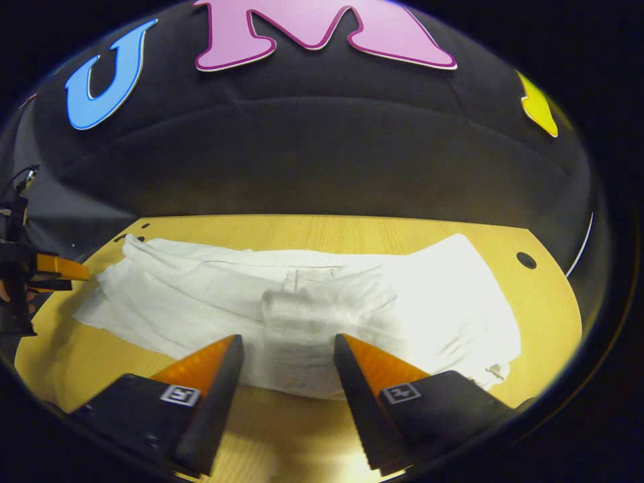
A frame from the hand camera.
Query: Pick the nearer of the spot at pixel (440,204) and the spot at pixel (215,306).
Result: The spot at pixel (215,306)
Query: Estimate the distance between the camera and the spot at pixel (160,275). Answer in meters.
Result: 0.281 m
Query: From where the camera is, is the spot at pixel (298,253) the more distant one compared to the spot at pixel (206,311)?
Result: Yes
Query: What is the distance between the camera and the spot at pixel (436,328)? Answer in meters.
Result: 0.192 m
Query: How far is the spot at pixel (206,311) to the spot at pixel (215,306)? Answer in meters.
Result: 0.014 m
